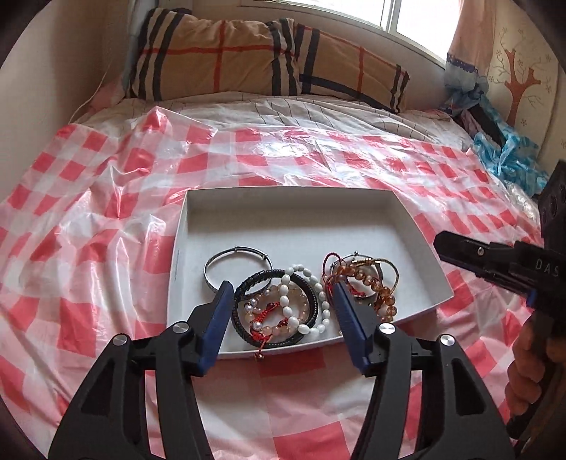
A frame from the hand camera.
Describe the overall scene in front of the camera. A white open box holding several bracelets and bangles sits on a shiny red-and-white checked sheet. Black gripper fingers reach in from the bottom edge, and a hand holding a black device is on the right. Striped brown cushions and a bright window are in the background.
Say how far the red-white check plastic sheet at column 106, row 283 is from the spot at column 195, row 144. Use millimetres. 346 millimeters
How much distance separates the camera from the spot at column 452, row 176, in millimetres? 482 millimeters
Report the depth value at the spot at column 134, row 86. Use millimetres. 520 millimeters
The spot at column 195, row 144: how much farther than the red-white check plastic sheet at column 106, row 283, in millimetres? 250 millimeters
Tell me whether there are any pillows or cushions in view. Yes, there are.
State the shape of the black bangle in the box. A round ring
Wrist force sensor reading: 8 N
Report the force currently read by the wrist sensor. The wrist force sensor reads 8 N.
